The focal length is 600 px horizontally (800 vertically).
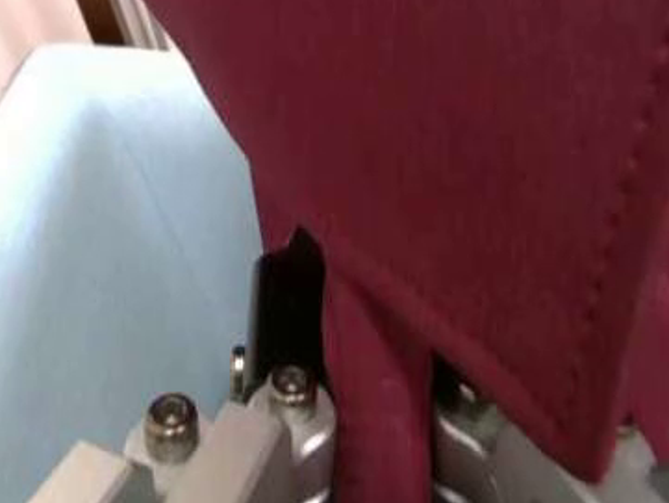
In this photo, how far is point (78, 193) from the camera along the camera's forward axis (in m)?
0.522

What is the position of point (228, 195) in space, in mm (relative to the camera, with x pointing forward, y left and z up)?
(624, 112, 43)

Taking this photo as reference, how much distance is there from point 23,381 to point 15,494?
0.203 feet

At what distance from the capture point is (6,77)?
24.79 inches

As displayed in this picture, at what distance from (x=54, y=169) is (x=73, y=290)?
8.2 centimetres

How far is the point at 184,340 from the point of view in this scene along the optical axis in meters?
0.664

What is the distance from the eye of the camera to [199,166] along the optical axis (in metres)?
0.597

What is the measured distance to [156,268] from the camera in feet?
2.019

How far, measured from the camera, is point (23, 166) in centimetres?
49.3

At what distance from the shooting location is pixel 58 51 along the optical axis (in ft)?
1.894

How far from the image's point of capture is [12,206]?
47.1cm

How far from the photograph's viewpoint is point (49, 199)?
1.621ft

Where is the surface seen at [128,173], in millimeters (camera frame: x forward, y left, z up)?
(577, 203, 57)

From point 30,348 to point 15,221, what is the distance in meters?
0.079

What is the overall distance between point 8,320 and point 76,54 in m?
0.229

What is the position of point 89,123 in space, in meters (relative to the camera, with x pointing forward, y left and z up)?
(0.546, 0.230, 0.090)

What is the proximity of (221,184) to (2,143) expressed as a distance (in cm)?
20.7

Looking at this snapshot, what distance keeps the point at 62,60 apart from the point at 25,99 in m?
0.052
